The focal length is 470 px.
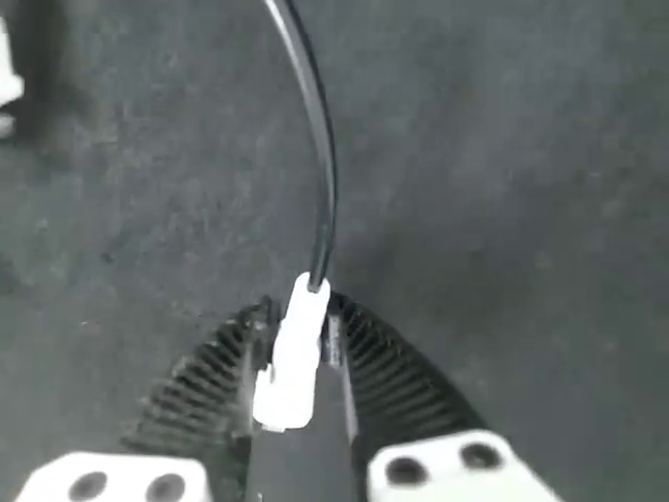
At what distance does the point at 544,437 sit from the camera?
17.3 centimetres

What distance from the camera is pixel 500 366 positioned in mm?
159

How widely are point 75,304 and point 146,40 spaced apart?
0.260ft

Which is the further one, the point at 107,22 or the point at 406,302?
the point at 406,302

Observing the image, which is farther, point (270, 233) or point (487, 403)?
point (487, 403)

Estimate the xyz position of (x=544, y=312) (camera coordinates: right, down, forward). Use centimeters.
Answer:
(6.9, 2.2, 15.2)

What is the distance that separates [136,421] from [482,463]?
61 millimetres

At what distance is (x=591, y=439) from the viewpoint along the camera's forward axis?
0.174m

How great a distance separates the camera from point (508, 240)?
14.2 centimetres

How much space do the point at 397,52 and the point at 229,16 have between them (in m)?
0.042

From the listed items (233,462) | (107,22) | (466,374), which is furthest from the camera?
(466,374)

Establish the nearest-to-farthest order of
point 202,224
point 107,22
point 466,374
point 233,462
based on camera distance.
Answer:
point 233,462
point 107,22
point 202,224
point 466,374

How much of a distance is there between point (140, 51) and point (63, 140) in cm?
3.2

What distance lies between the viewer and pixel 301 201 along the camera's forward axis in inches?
5.28

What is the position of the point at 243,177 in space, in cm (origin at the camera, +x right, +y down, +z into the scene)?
(-2.4, -1.8, 13.1)

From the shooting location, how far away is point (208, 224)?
0.135m

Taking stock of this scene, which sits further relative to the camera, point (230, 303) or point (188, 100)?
point (230, 303)

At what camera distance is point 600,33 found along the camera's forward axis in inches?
4.78

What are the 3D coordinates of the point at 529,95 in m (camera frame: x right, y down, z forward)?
(0.053, -0.039, 0.126)

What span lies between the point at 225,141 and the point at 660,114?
0.389 ft

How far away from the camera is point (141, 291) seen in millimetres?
142

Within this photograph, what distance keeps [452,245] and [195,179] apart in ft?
0.250

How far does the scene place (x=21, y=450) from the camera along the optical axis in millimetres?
162
